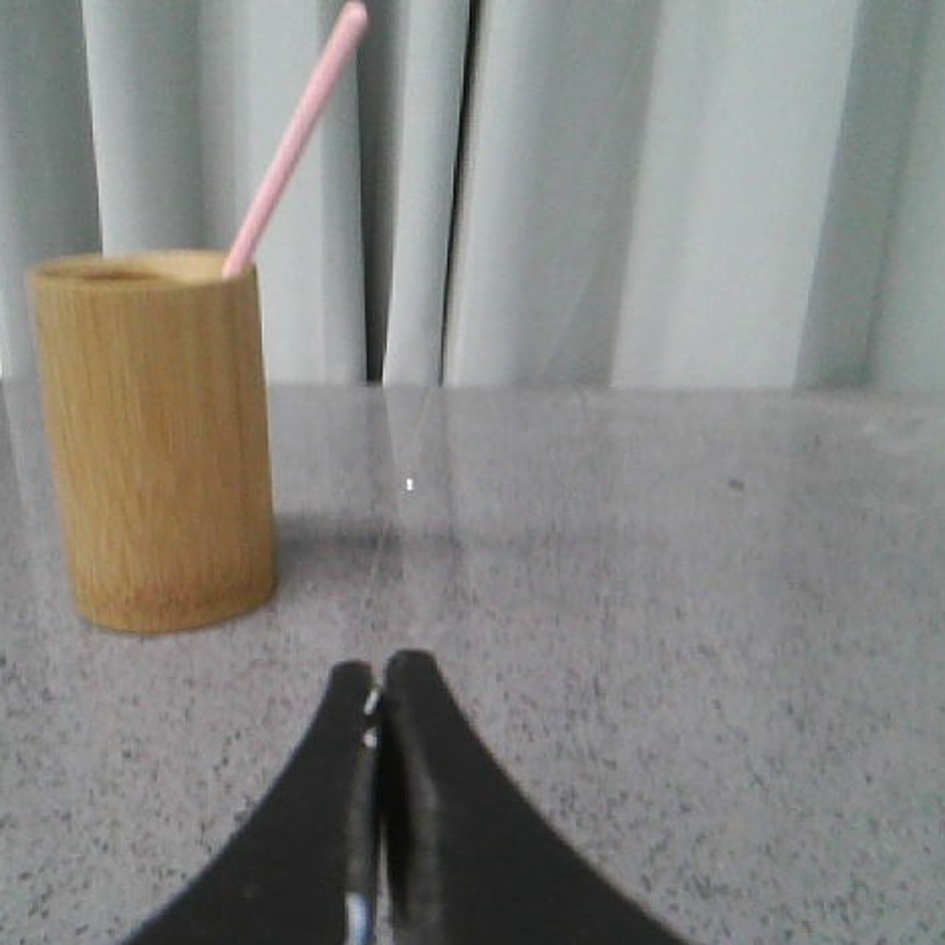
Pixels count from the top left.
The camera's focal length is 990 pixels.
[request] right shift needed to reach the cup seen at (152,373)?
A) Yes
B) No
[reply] B
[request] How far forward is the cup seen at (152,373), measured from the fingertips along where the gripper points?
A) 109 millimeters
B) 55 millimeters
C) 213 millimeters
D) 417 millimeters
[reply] C
